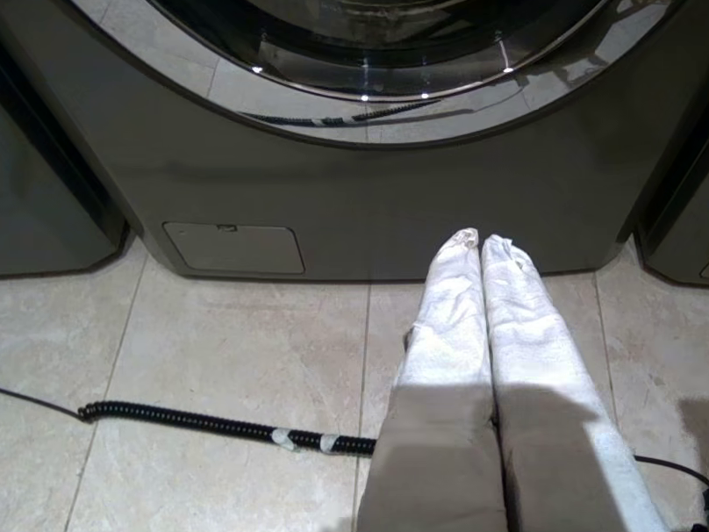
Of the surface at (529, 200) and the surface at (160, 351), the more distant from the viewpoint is the surface at (160, 351).
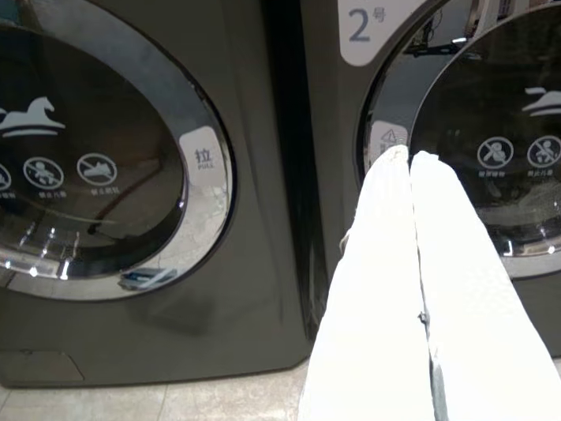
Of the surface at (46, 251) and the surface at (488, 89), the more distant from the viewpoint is the surface at (46, 251).
